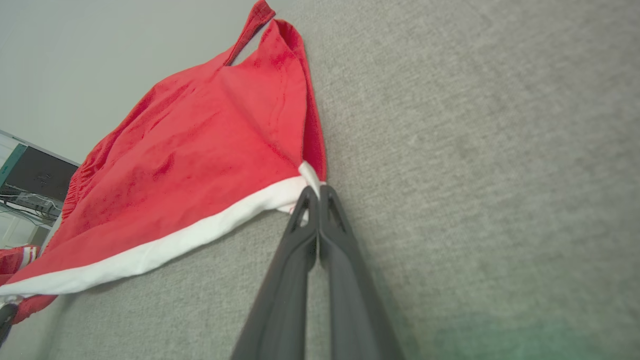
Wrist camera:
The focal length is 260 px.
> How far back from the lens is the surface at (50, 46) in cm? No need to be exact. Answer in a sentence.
From the lens, the surface at (50, 46) is about 55 centimeters away.
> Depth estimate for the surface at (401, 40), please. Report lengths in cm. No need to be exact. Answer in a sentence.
The surface at (401, 40) sits 12 centimeters from the camera.
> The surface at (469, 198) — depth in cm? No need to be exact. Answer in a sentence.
The camera's distance to the surface at (469, 198) comes out to 8 centimeters.
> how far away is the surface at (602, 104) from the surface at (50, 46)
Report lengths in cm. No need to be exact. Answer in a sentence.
The Euclidean distance from the surface at (50, 46) to the surface at (602, 104) measures 90 centimeters.
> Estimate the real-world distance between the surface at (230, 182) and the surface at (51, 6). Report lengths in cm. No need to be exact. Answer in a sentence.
Between the surface at (230, 182) and the surface at (51, 6), the distance is 71 centimeters.
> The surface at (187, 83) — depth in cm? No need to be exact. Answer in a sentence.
In this image, the depth of the surface at (187, 83) is roughly 25 centimeters.
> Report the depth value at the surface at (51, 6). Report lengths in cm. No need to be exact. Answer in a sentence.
The distance from the camera to the surface at (51, 6) is 49 centimeters.
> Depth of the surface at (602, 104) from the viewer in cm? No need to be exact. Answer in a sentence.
Measured from the camera, the surface at (602, 104) is 7 centimeters away.
